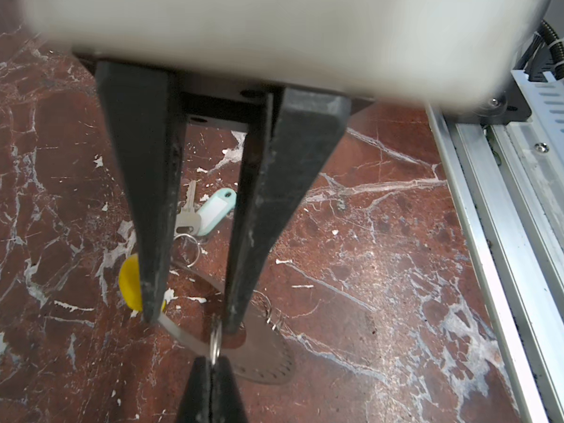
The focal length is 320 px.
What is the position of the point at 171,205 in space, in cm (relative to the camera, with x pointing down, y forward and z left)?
(-0.2, 9.6, 3.5)

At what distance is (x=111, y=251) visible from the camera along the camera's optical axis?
0.768ft

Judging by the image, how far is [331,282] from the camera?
247mm

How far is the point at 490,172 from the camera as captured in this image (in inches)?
12.39

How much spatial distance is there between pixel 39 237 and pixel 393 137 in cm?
32.7

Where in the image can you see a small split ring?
(215, 342)

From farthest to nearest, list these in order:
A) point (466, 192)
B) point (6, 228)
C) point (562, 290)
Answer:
point (466, 192) → point (562, 290) → point (6, 228)

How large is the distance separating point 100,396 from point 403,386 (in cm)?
19.0

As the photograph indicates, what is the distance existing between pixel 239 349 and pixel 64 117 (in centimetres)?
27.9

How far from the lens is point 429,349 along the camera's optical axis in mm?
236

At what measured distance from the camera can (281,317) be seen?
23.0 cm

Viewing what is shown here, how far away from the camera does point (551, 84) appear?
37.2 centimetres

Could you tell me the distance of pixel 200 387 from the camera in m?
0.078

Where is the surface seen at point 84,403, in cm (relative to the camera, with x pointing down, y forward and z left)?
(11.5, 18.7, 12.5)

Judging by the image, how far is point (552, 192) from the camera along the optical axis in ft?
1.002

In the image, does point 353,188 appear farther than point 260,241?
Yes

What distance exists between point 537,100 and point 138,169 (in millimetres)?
402

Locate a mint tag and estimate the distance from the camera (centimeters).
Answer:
[215,205], 25.9 centimeters

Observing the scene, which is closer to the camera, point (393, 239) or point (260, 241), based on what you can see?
point (260, 241)
